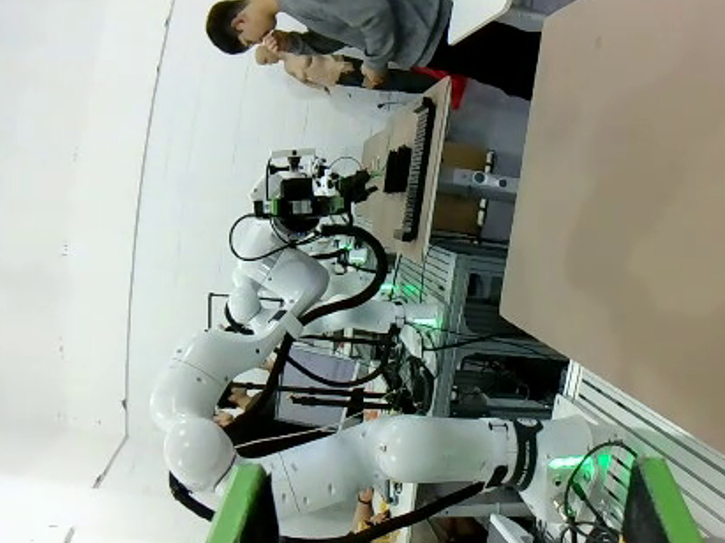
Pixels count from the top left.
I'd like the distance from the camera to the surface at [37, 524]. 343.8 centimeters
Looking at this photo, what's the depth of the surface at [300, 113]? 503.3 centimeters
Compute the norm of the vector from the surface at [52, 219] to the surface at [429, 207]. 390.3 centimeters
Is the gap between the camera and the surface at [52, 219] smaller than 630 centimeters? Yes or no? Yes
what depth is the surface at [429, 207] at 195.5 centimeters
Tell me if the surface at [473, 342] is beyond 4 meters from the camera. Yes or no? No
